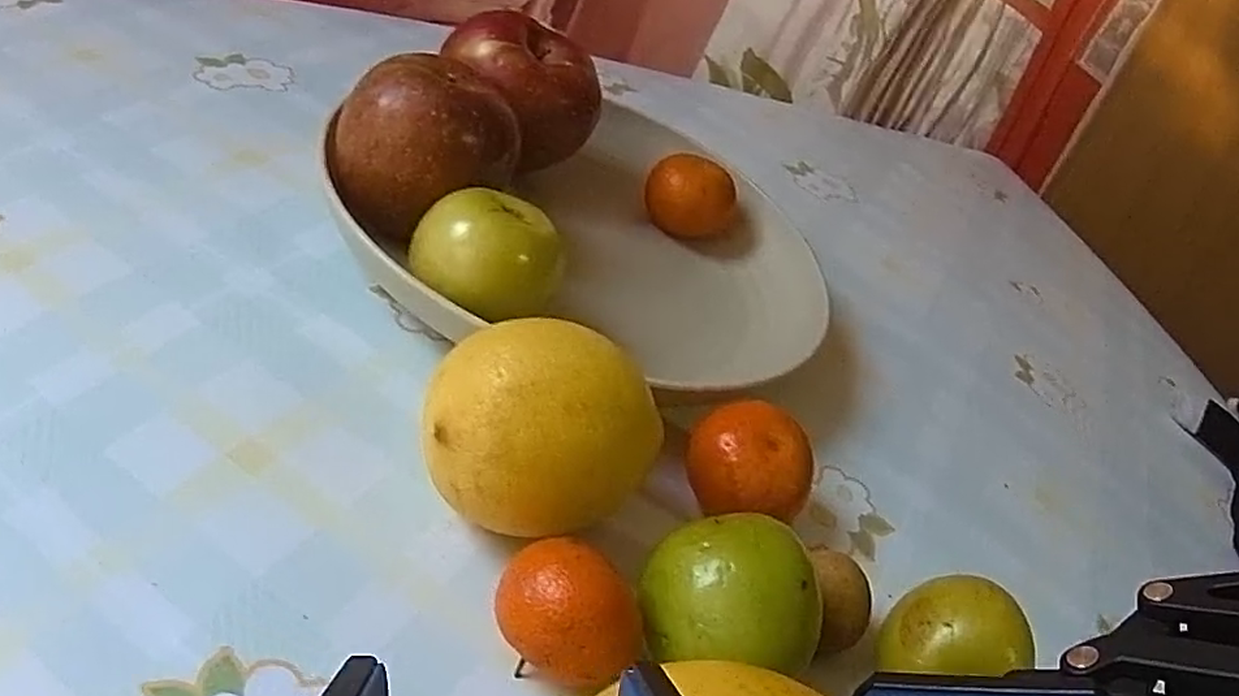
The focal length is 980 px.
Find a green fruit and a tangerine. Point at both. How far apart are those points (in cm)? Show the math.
Green fruit: pixel (484, 249), depth ~ 26.5 cm
Tangerine: pixel (689, 195), depth ~ 35.2 cm
Difference across the image ~ 8.5 cm
Depth difference = 35.2 - 26.5 = 8.7 cm
Distance = sqrt(difference across the image**2 + depth difference**2) = sqrt(8.5**2 + 8.7**2) = 12.2 cm
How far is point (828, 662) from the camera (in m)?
0.242
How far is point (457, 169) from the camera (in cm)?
28.1
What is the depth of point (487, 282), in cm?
26.5
